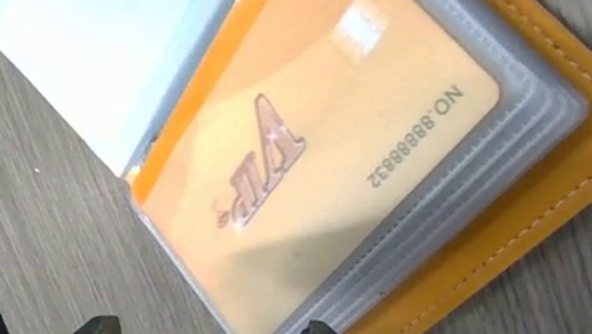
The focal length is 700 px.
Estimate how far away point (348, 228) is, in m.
0.142
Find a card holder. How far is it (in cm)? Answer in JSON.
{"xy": [374, 114], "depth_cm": 13.0}
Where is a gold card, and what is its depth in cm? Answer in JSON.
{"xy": [337, 97], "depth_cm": 13.4}
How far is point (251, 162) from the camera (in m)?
0.152
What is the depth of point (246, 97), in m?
0.148
